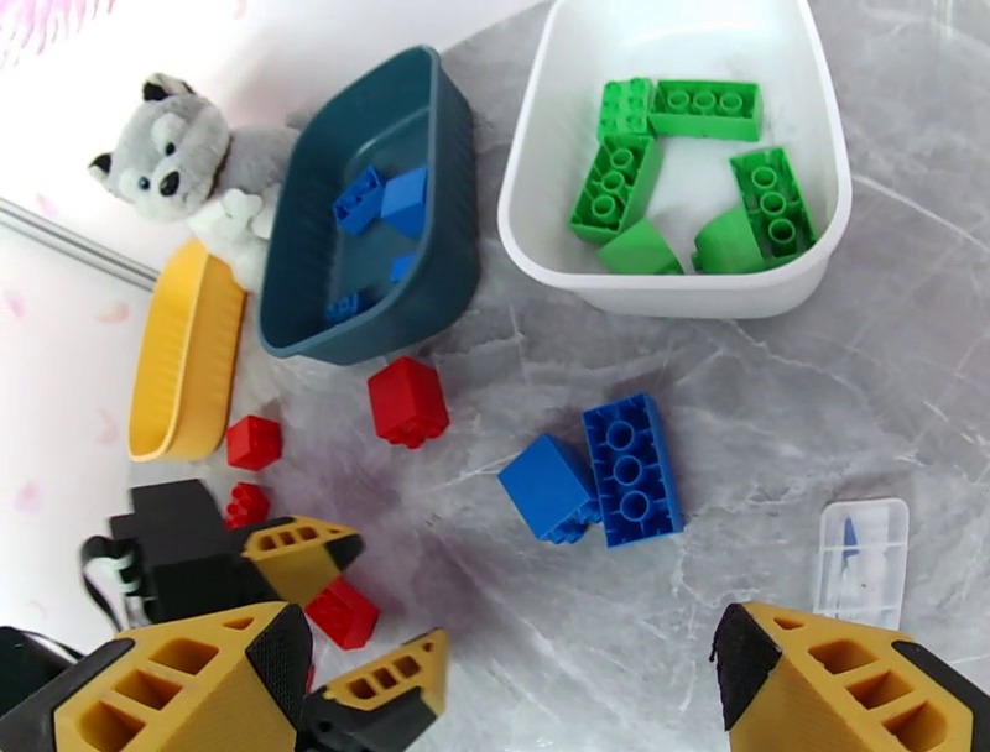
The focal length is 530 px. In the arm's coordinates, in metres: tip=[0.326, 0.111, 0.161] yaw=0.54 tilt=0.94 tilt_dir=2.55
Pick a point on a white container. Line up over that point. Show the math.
White container: at (595, 42)
Spot straight below the gripper: (685, 582)
Gap right in the picture ~ -0.001 m
Gap up in the picture ~ 0.329 m
Picture right, in the arm's axes = (cos(yaw), sin(yaw)) = (cos(0.54), sin(0.54)) = (0.858, 0.514)
Picture up, in the arm's axes = (-sin(yaw), cos(yaw)) = (-0.514, 0.858)
Move = gap right * picture right + gap up * picture up = -0.001 * (0.858, 0.514) + 0.329 * (-0.514, 0.858) = (-0.170, 0.282) m
Target = tip + move = (0.326, 0.111) + (-0.170, 0.282) = (0.156, 0.393) m
Length of the move = sqrt((-0.170)**2 + 0.282**2) = 0.329 m
Lined up to begin with (within 0.02 m)? 0.329 >= 0.02, so no
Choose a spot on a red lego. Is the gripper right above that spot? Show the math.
Red lego: at (404, 390)
Spot straight below the gripper: (685, 582)
Gap right in the picture ~ -0.140 m
Gap up in the picture ~ 0.107 m
Picture right, in the arm's axes = (cos(yaw), sin(yaw)) = (cos(0.54), sin(0.54)) = (0.858, 0.514)
Picture up, in the arm's axes = (-sin(yaw), cos(yaw)) = (-0.514, 0.858)
Move = gap right * picture right + gap up * picture up = -0.140 * (0.858, 0.514) + 0.107 * (-0.514, 0.858) = (-0.175, 0.020) m
Target = tip + move = (0.326, 0.111) + (-0.175, 0.020) = (0.151, 0.131) m
Length of the move = sqrt((-0.175)**2 + 0.020**2) = 0.176 m
Lined up (within 0.02 m)? 0.176 >= 0.02, so no
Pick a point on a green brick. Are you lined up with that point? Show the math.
Green brick: at (723, 110)
Spot straight below the gripper: (685, 582)
Gap right in the picture ~ 0.062 m
Gap up in the picture ~ 0.232 m
Picture right, in the arm's axes = (cos(yaw), sin(yaw)) = (cos(0.54), sin(0.54)) = (0.858, 0.514)
Picture up, in the arm's axes = (-sin(yaw), cos(yaw)) = (-0.514, 0.858)
Move = gap right * picture right + gap up * picture up = 0.062 * (0.858, 0.514) + 0.232 * (-0.514, 0.858) = (-0.066, 0.231) m
Target = tip + move = (0.326, 0.111) + (-0.066, 0.231) = (0.260, 0.342) m
Length of the move = sqrt((-0.066)**2 + 0.231**2) = 0.240 m
Lined up (within 0.02 m)? 0.240 >= 0.02, so no
